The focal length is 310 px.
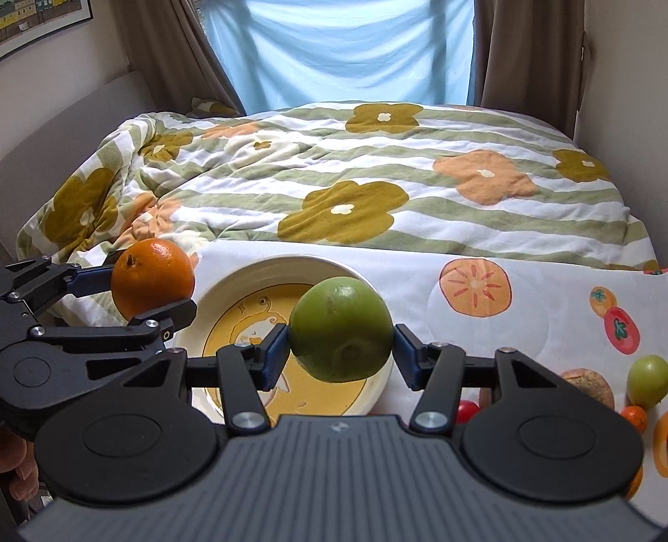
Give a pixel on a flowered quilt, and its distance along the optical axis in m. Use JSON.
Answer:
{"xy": [355, 188], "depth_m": 0.757}

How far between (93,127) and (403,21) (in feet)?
4.735

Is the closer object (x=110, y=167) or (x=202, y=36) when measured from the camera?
(x=110, y=167)

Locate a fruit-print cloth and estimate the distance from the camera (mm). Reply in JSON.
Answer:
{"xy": [522, 325], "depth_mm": 266}

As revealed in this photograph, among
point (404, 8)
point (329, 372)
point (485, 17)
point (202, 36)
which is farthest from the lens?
point (202, 36)

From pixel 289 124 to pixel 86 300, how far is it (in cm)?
90.2

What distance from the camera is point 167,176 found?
0.909 metres

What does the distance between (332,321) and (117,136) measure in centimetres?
102.8

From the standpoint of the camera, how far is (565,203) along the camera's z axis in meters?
0.651

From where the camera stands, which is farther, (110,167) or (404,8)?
(404,8)

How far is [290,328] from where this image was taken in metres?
0.133

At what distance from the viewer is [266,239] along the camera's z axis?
687 mm

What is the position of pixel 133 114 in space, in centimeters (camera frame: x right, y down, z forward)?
(-99.4, -69.6, 115.3)

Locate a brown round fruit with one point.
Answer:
(593, 386)

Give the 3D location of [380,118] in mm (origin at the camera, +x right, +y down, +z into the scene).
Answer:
(152, -501, 1038)

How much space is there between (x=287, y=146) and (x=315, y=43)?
703mm

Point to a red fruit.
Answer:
(468, 411)

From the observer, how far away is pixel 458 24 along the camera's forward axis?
3.439 ft

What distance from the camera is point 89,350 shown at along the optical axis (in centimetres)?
10.1

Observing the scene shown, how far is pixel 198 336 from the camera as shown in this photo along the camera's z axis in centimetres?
27.7

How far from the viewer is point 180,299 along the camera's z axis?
17.2cm

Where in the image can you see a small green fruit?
(647,380)
